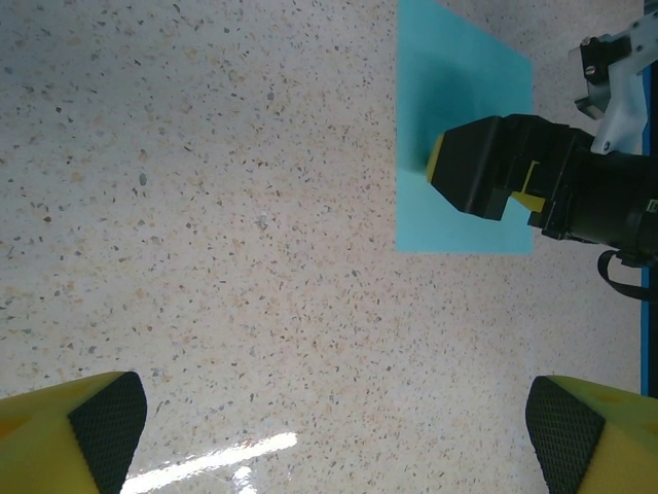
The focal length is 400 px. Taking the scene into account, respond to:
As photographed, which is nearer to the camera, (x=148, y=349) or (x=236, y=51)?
(x=148, y=349)

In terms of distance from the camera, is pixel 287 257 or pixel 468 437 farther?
pixel 468 437

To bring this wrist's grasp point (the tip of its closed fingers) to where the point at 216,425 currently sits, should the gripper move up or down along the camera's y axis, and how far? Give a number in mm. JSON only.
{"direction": "down", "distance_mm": 57}

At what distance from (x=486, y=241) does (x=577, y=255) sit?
19.3 cm

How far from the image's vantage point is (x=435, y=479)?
1.011 ft

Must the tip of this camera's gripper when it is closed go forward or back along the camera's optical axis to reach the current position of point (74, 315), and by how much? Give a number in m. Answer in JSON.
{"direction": "forward", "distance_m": 0.074}

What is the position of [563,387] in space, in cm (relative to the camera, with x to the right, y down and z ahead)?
(4.7, 2.8, 8.0)

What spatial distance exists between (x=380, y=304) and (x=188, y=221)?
0.459ft

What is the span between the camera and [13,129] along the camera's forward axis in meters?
0.15

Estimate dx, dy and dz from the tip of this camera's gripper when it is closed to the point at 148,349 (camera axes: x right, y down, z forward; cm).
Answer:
(-8.5, 1.3, 9.1)

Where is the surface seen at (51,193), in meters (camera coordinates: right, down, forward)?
(-0.114, -0.022, 0.163)

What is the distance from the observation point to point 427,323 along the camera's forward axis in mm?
303

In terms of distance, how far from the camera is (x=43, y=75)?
161 millimetres

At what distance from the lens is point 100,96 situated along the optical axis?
17.3 cm

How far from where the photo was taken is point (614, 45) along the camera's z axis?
0.773 feet

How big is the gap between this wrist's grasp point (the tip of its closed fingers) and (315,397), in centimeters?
15.8

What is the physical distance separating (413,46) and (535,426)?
0.28 m

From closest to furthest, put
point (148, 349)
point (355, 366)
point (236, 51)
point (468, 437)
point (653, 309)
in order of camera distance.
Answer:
1. point (148, 349)
2. point (236, 51)
3. point (355, 366)
4. point (468, 437)
5. point (653, 309)

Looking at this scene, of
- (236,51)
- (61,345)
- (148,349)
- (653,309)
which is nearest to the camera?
(61,345)

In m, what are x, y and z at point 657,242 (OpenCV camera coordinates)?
(0.177, -0.002, 0.213)

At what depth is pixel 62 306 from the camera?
0.16 metres

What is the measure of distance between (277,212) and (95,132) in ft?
0.31

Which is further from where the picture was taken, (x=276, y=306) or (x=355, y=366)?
(x=355, y=366)

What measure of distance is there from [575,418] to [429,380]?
0.788 ft

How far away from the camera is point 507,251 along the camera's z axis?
1.222 ft

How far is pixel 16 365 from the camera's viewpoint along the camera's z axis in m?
0.15

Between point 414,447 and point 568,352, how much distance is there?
10.34 inches
